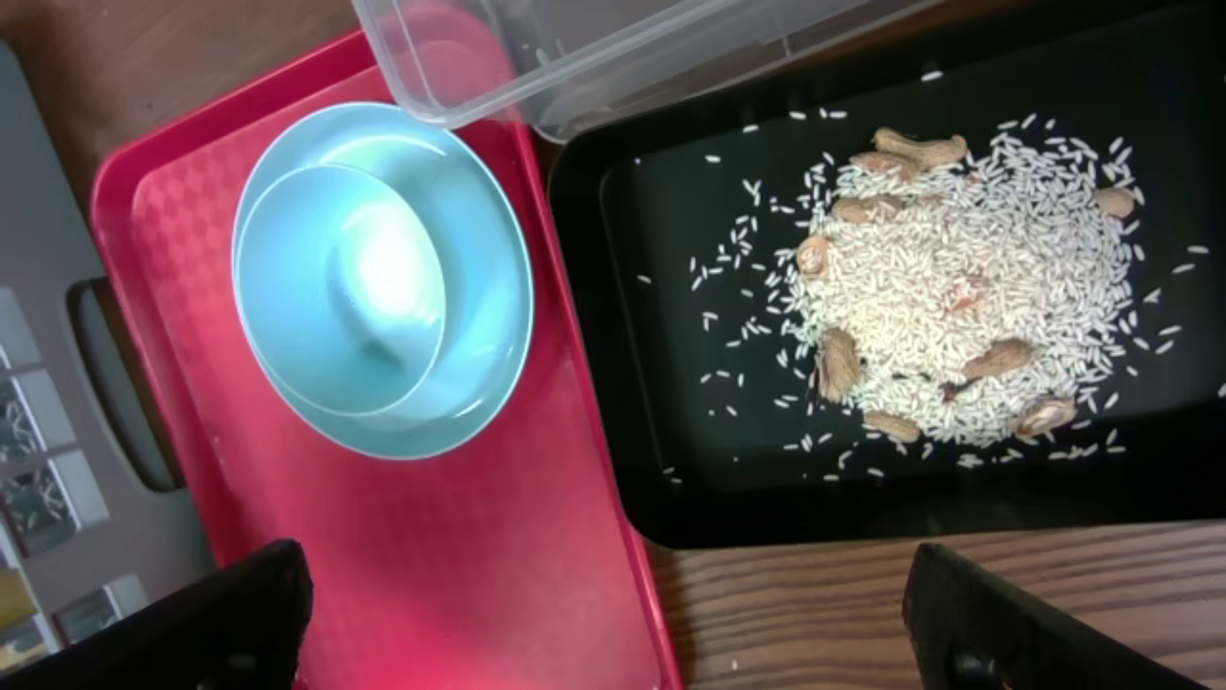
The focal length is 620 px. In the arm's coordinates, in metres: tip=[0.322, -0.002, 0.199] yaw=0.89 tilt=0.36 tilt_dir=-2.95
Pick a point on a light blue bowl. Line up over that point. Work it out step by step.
Light blue bowl: at (364, 137)
Where the gripper would land: (734, 335)
Gap right in the image: about -0.187 m
Gap up in the image: about 0.094 m
Image right, in the arm's axes = (cos(yaw), sin(yaw)) = (cos(0.89), sin(0.89)) = (0.629, 0.777)
Image up, in the arm's axes = (-sin(yaw), cos(yaw)) = (-0.777, 0.629)
Move = gap right * image right + gap up * image up = -0.187 * (0.629, 0.777) + 0.094 * (-0.777, 0.629) = (-0.191, -0.086) m
Goal = tip + move = (0.322, -0.002) + (-0.191, -0.086) = (0.131, -0.088) m
Length of the move = sqrt((-0.191)^2 + (-0.086)^2) = 0.209 m
Lined up before moving (within 0.02 m)? 0.209 >= 0.02, so no
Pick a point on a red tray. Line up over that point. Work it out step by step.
Red tray: at (479, 556)
Where the gripper would land: (734, 335)
Gap right in the image: about -0.140 m
Gap up in the image: about -0.139 m
Image right, in the arm's axes = (cos(yaw), sin(yaw)) = (cos(0.89), sin(0.89)) = (0.629, 0.777)
Image up, in the arm's axes = (-sin(yaw), cos(yaw)) = (-0.777, 0.629)
Move = gap right * image right + gap up * image up = -0.140 * (0.629, 0.777) + (-0.139) * (-0.777, 0.629) = (0.020, -0.196) m
Goal = tip + move = (0.322, -0.002) + (0.020, -0.196) = (0.342, -0.198) m
Length of the move = sqrt(0.020^2 + (-0.196)^2) = 0.197 m
Lined up before moving (within 0.02 m)? 0.197 >= 0.02, so no
